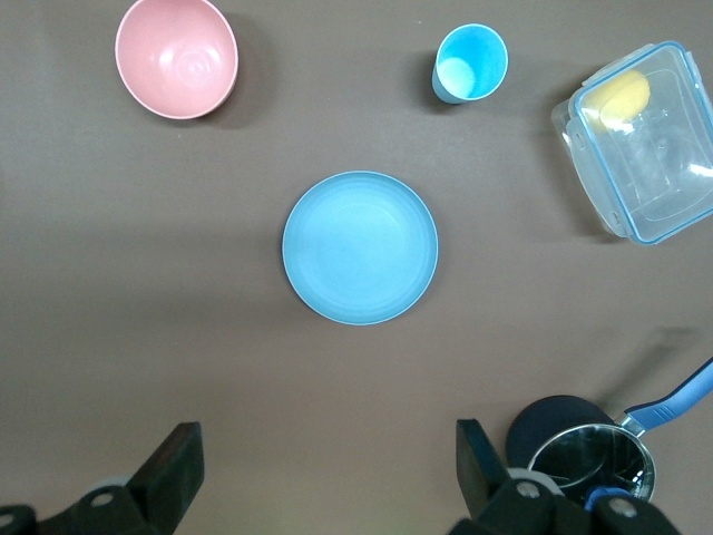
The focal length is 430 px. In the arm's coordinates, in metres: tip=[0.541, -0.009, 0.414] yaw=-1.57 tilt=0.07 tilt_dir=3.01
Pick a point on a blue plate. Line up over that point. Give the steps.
Blue plate: at (360, 242)
Going straight down, the gripper lands at: (350, 256)
Error right in the image ~ 0.013 m
Error up in the image ~ 0.019 m
Image right, in the arm's axes = (cos(yaw), sin(yaw)) = (cos(-1.57), sin(-1.57)) = (0.001, -1.000)
Image up, in the arm's axes = (-sin(yaw), cos(yaw)) = (1.000, 0.001)
Move = error right * image right + error up * image up = 0.013 * (0.001, -1.000) + 0.019 * (1.000, 0.001) = (0.019, -0.013) m
New position = tip + move = (0.541, -0.009) + (0.019, -0.013) = (0.560, -0.022) m
Distance to move = sqrt(0.019**2 + (-0.013)**2) = 0.023 m
Lined up already (within 0.02 m)? 0.023 >= 0.02, so no
